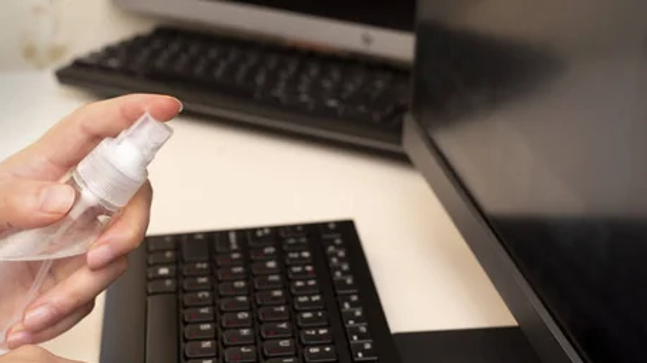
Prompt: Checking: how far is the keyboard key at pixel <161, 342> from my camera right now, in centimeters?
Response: Around 90.7 centimeters

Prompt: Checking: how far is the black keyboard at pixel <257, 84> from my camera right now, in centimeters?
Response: Around 126.3 centimeters

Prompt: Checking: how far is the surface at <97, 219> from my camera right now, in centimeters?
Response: Around 88.4 centimeters

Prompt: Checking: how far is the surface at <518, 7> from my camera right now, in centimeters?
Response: Around 88.9 centimeters

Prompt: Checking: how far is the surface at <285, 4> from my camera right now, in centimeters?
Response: Around 132.9 centimeters

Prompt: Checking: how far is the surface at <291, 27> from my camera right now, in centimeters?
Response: Around 132.7 centimeters

